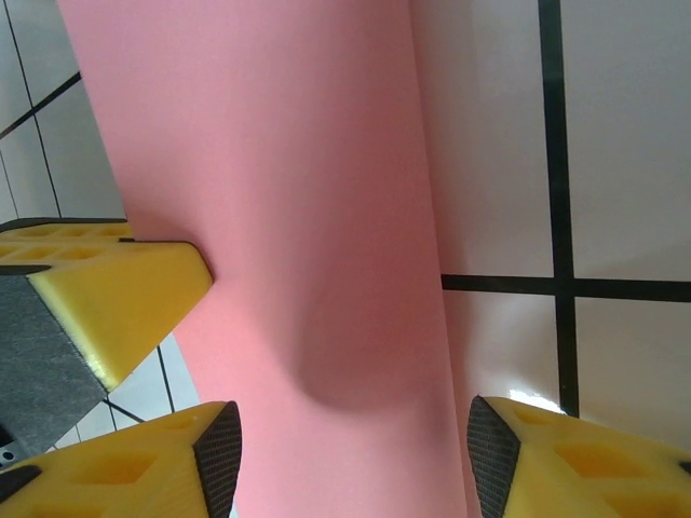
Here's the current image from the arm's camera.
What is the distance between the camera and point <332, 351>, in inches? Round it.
5in
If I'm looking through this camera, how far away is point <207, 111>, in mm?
111mm
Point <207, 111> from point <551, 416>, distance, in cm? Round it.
11cm
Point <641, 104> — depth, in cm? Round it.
7cm
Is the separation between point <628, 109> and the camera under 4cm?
nope
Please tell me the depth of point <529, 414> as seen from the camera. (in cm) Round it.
8cm
